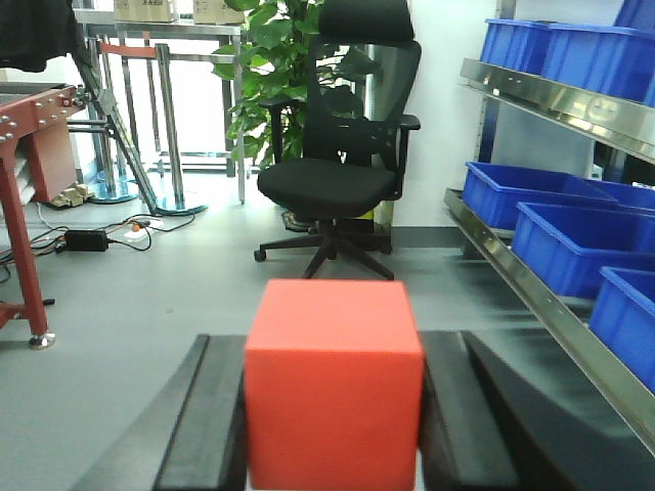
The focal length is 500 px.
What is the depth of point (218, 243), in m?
2.417
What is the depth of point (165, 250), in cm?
235.0
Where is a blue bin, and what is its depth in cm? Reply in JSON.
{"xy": [494, 188], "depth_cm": 179.1}
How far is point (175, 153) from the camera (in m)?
2.722
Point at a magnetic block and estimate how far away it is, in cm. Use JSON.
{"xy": [333, 372], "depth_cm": 8.5}
